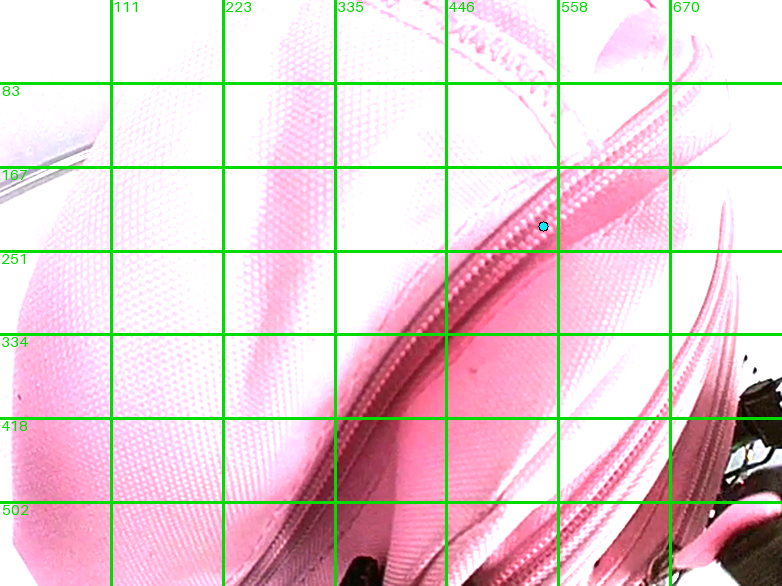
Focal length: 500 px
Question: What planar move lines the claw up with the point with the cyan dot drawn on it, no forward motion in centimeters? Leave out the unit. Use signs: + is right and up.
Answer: (2.1, 6.7)

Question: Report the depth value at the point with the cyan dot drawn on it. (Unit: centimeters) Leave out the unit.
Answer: 7.9

